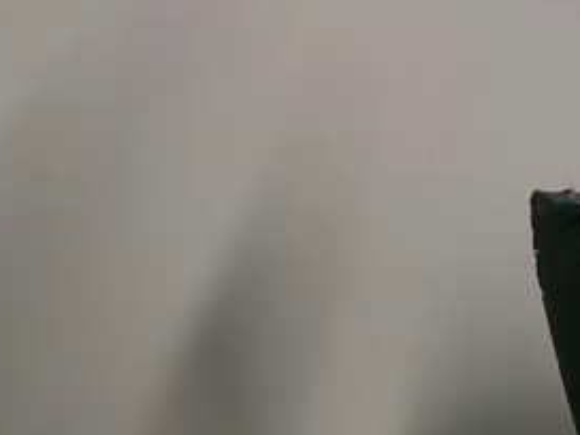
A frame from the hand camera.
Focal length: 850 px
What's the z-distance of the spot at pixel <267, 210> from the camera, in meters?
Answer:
0.215 meters
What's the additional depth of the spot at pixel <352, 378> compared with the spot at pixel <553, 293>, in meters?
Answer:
0.103 meters
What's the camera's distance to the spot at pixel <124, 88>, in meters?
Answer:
0.215 meters
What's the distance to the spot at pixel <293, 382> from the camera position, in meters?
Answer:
0.194 meters
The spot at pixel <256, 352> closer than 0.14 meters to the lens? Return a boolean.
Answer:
false
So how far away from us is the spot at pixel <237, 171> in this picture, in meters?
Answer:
0.217 meters
